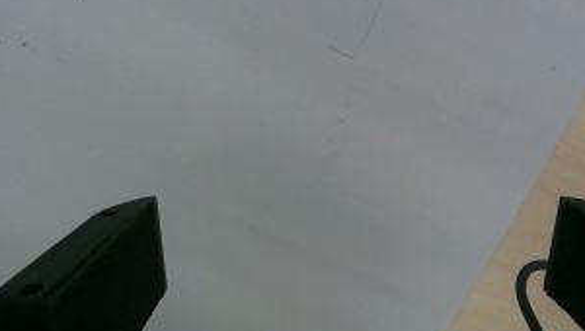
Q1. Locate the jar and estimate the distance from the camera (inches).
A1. I don't see the jar anywhere in the frame.

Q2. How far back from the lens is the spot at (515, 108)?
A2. 10.4 inches

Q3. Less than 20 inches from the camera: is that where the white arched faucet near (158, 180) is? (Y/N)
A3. I don't see the white arched faucet anywhere in the frame.

